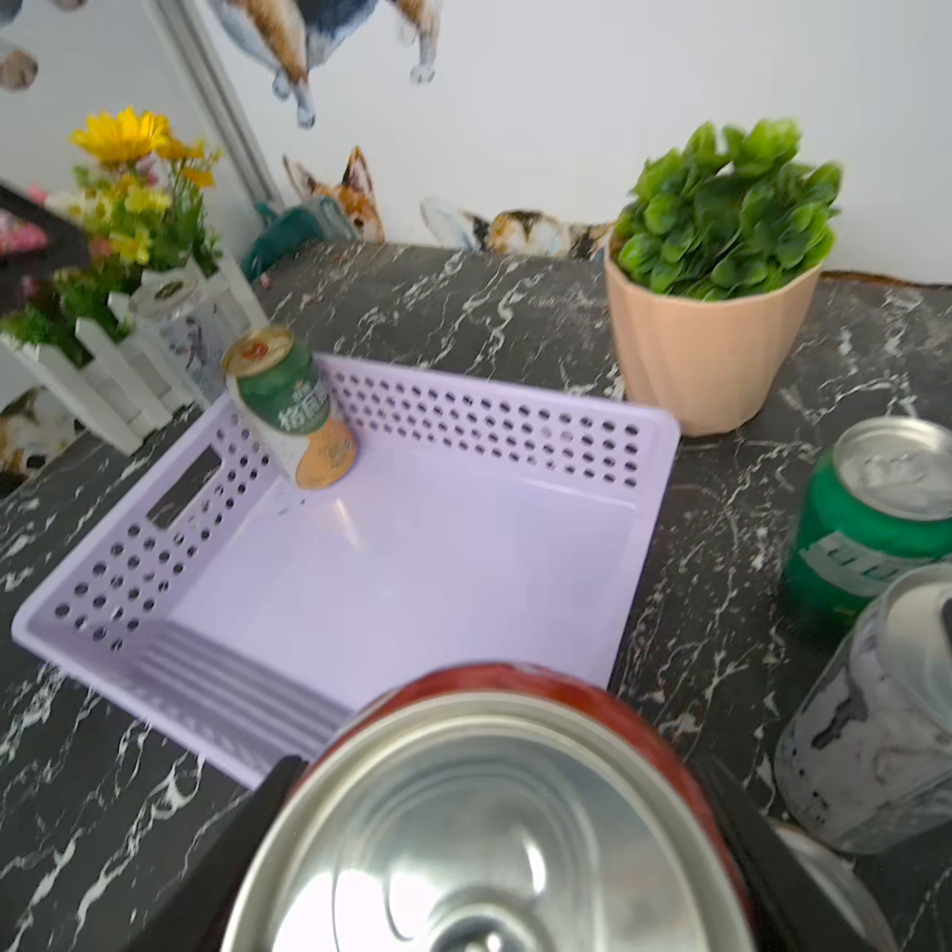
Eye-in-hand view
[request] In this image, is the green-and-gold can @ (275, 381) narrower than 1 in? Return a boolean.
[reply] False
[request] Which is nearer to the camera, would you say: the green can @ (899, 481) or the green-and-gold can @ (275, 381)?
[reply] The green can is closest.
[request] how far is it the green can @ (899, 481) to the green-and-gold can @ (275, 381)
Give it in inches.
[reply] Around 14.5 in, point to point.
